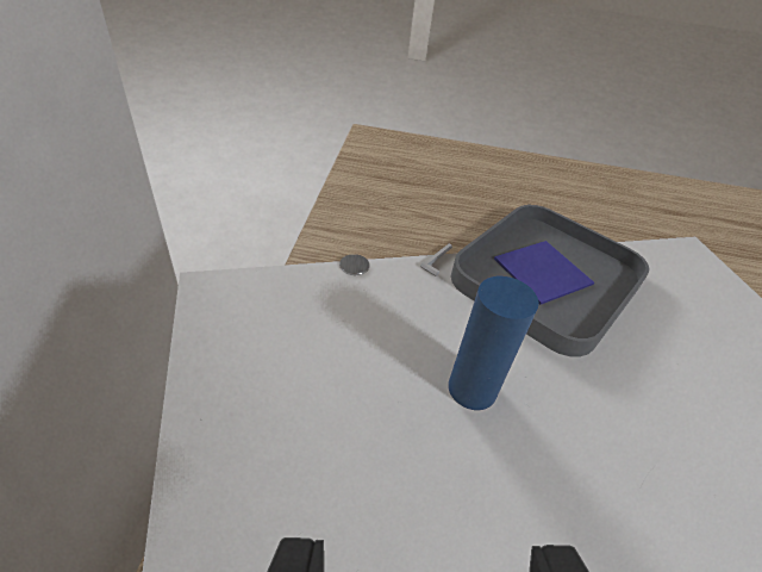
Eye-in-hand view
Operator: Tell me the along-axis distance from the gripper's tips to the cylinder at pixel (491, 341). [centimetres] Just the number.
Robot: 14.2
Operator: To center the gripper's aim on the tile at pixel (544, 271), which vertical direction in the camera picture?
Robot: up
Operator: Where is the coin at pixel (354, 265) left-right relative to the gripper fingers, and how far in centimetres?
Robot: left 3.9
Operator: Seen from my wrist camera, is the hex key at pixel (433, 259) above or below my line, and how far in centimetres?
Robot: up 2.1
